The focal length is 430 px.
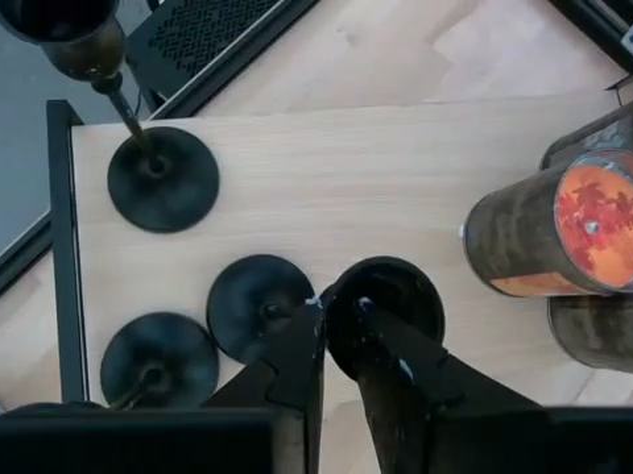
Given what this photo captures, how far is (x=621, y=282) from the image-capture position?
0.224 meters

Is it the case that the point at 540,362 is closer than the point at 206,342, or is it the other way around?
the point at 206,342

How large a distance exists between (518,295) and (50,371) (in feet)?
1.283

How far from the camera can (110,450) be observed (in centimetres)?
3.5

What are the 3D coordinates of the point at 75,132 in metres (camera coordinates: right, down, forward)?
(-0.155, -0.067, 0.265)

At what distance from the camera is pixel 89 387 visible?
23.2 cm

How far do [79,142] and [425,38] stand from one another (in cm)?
39.3

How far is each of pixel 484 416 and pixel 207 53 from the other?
31.03 inches

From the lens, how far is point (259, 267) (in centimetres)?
26.3

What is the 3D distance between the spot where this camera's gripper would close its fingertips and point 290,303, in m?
0.159

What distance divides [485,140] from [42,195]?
1.283 metres

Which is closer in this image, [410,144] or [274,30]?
[410,144]

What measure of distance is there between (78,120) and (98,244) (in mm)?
80

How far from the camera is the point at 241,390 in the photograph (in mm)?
62

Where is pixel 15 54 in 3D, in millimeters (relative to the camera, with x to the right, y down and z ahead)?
(-921, -558, 1248)

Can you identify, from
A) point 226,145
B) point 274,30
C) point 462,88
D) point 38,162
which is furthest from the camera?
point 38,162

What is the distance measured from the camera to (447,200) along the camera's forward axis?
304 millimetres

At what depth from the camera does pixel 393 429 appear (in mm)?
76

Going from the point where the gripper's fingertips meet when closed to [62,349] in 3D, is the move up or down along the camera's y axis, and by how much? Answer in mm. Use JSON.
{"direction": "down", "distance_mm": 39}

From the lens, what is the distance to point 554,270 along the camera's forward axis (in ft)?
0.754

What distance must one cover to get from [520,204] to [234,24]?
0.664 metres

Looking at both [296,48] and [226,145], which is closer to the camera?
[226,145]

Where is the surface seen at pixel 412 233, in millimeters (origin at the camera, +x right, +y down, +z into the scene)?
(65, -2, 296)

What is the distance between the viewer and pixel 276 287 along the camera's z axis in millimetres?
264

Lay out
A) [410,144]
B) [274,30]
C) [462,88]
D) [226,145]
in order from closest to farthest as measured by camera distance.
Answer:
[226,145], [410,144], [274,30], [462,88]

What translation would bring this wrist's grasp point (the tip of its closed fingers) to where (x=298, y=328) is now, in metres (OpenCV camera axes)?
(-0.008, -0.001, -0.022)

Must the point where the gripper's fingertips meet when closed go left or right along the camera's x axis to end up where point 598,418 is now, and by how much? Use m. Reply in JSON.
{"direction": "right", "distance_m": 0.019}
